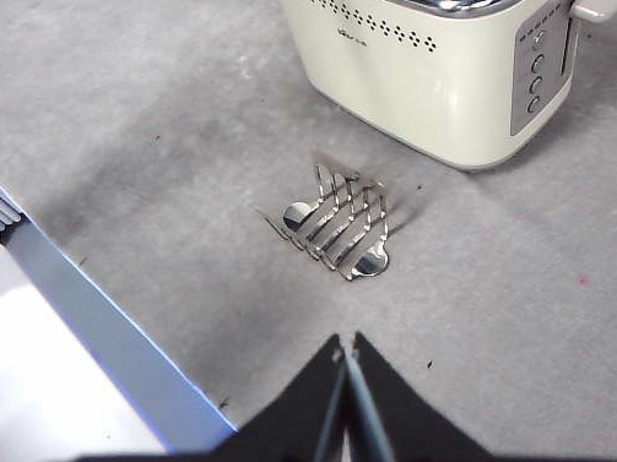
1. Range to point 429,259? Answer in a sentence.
The camera is separated from point 429,259 by 0.452 meters.
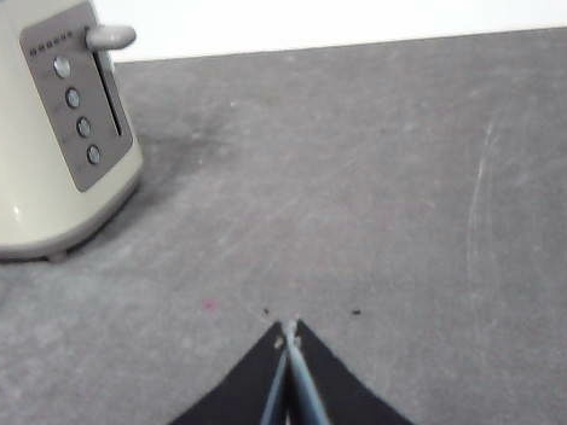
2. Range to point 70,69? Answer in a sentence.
The camera is separated from point 70,69 by 0.363 meters.
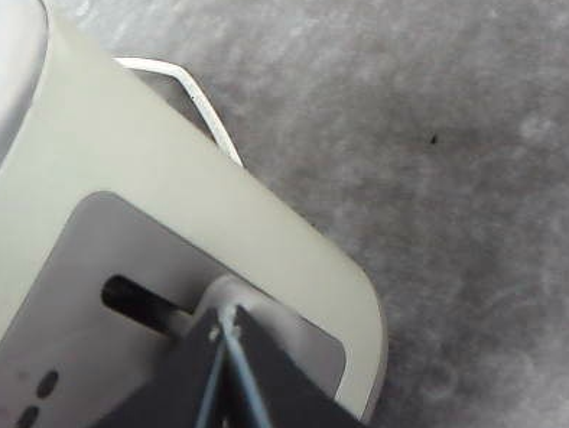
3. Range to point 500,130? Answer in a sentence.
The camera is separated from point 500,130 by 0.263 meters.
